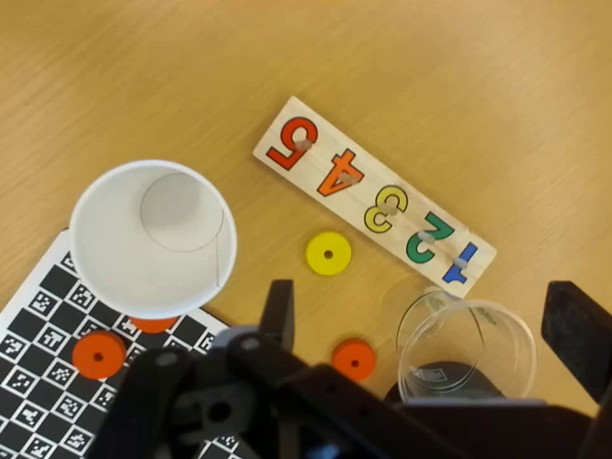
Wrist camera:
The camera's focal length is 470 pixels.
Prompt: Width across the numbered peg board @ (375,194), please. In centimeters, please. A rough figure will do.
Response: 5 centimeters

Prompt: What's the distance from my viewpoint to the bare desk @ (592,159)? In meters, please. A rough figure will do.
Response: 0.41 meters

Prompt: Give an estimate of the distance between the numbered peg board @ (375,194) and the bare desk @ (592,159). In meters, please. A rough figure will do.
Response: 0.20 meters

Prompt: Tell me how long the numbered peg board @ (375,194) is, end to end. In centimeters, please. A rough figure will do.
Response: 22 centimeters

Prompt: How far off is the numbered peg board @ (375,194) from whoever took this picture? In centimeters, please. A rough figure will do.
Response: 37 centimeters

